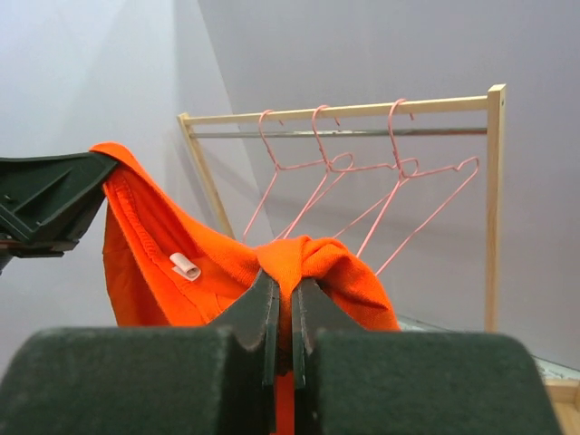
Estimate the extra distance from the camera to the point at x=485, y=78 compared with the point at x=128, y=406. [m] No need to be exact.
0.53
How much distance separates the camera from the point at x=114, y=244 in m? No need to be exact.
0.27
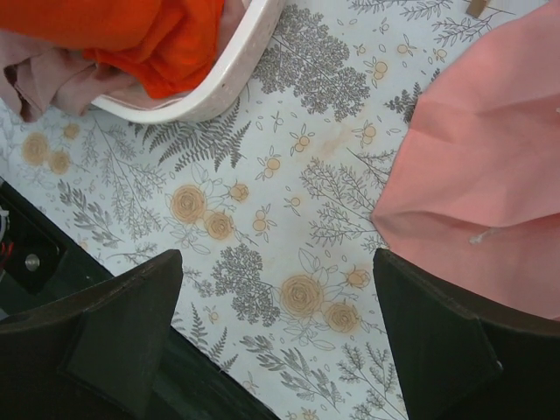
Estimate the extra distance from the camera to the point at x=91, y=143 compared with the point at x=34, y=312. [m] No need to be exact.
0.31
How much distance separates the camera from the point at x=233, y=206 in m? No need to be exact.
0.34
